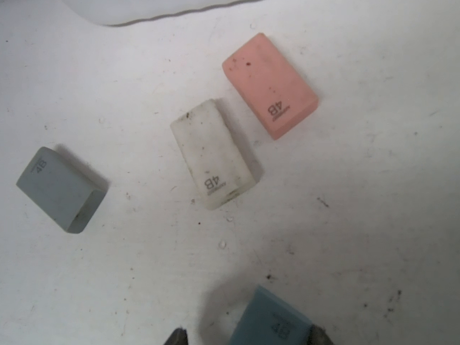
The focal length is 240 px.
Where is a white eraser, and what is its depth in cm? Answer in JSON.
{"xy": [221, 174], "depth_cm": 10.7}
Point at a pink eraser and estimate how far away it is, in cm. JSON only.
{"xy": [268, 83], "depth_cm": 11.0}
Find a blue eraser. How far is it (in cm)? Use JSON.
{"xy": [268, 339], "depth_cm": 9.3}
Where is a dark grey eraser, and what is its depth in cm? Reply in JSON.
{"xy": [52, 183], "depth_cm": 12.4}
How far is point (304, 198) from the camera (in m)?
0.108
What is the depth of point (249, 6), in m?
0.130
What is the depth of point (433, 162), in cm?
10.1
